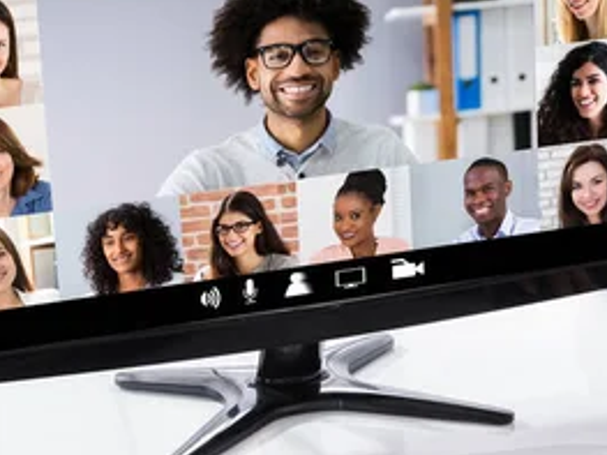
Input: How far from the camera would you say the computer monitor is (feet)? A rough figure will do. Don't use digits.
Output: Five feet.
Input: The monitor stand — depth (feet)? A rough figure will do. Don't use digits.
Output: Six feet.
